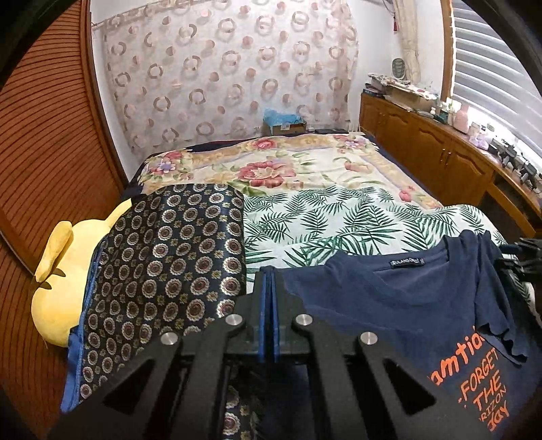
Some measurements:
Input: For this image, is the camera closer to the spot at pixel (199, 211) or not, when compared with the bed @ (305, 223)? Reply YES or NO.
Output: YES.
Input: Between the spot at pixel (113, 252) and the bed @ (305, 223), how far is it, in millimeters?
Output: Roughly 474 mm in a straight line.
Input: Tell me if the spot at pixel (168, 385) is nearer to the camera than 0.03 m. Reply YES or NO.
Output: NO.
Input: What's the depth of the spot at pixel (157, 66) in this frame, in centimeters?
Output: The spot at pixel (157, 66) sits about 115.4 cm away.
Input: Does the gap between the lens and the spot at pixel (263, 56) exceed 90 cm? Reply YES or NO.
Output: YES.
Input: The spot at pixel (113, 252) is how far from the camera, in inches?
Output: I'd estimate 7.0 in.
